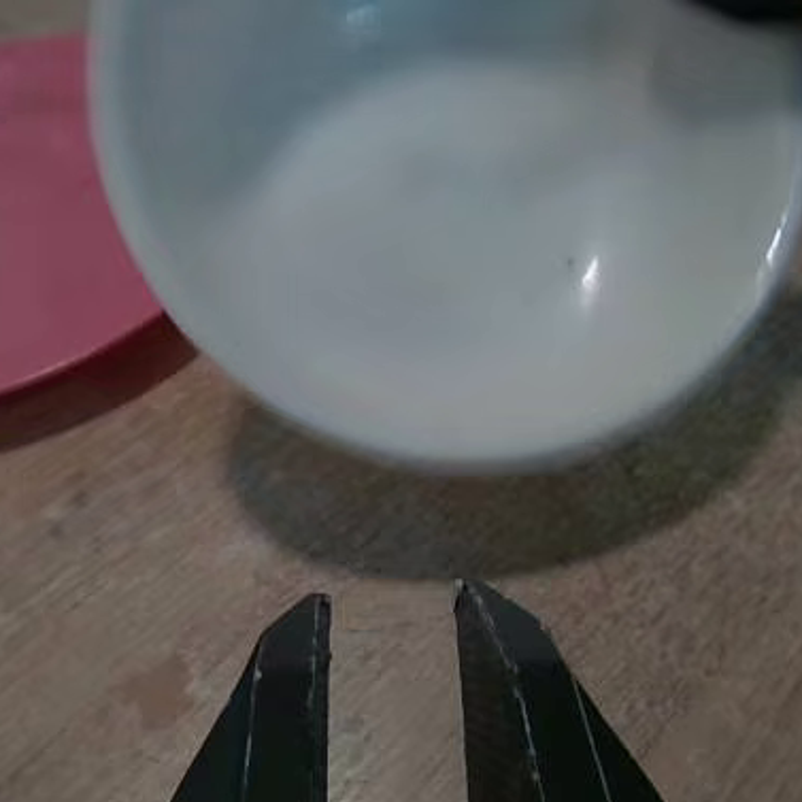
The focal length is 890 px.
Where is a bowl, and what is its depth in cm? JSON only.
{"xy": [471, 232], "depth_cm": 20.3}
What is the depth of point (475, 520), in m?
0.219
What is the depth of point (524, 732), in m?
0.079
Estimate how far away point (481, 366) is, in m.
0.195
